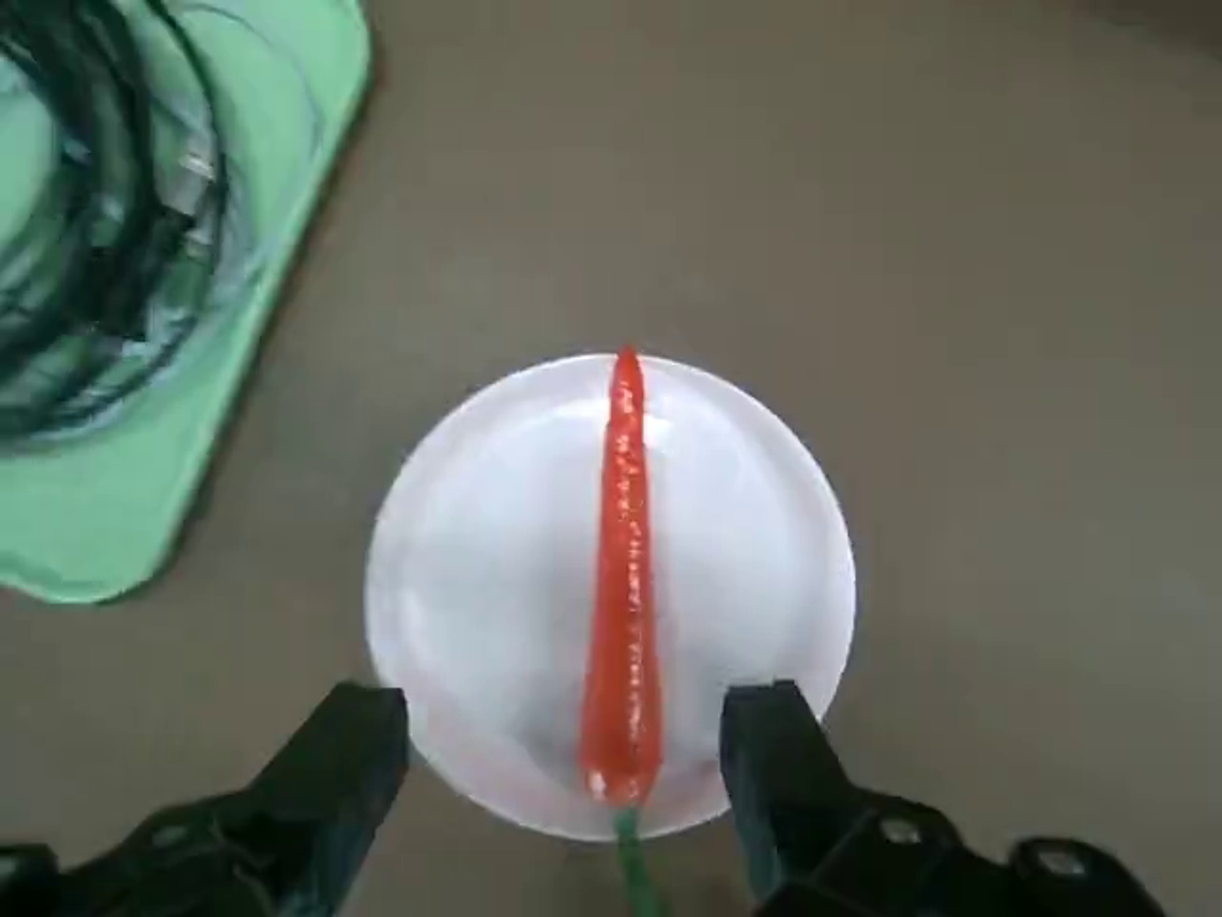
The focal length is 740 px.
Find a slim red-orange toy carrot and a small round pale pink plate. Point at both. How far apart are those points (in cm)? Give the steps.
Slim red-orange toy carrot: at (621, 575), depth ≈ 27.3 cm
Small round pale pink plate: at (478, 575), depth ≈ 28.7 cm
Offset in the image plane ≈ 5.6 cm
Depth offset = 28.7 - 27.3 = 1.4 cm
Straight-line distance = sqrt(offset in the image plane^2 + depth offset^2) = sqrt(5.6^2 + 1.4^2) = 5.8 cm
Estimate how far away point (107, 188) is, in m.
0.278
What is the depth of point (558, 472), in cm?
28.9
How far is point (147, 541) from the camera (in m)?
0.289
